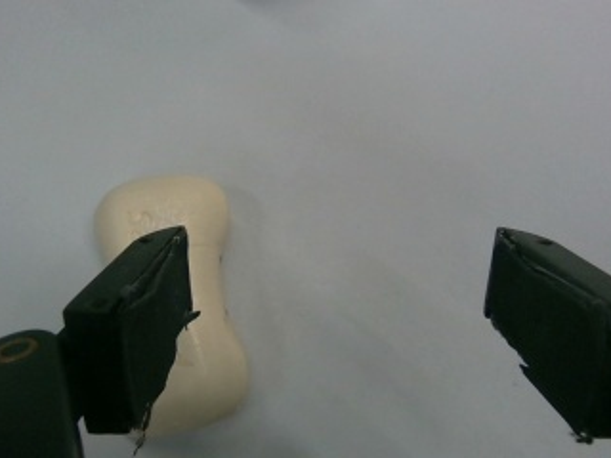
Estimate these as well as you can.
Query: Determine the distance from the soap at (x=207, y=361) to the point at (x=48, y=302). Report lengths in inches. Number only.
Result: 3.1
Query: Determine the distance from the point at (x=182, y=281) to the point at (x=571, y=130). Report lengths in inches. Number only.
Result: 8.3
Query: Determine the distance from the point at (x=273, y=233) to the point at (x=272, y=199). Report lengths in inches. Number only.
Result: 0.6
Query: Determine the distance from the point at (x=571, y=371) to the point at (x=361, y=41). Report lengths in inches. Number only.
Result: 7.6
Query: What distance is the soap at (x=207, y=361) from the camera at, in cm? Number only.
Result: 13.7
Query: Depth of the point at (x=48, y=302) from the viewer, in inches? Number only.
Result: 6.6
